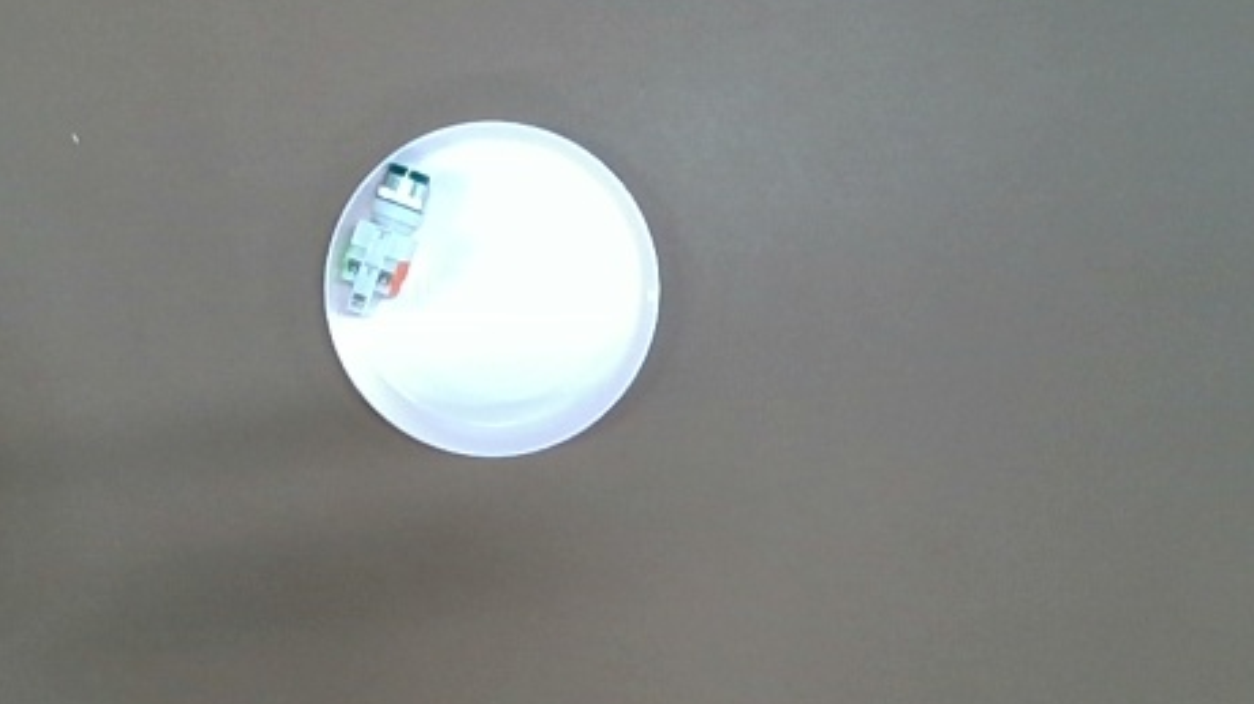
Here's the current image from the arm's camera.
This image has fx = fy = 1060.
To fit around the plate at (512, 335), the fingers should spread 18 cm.
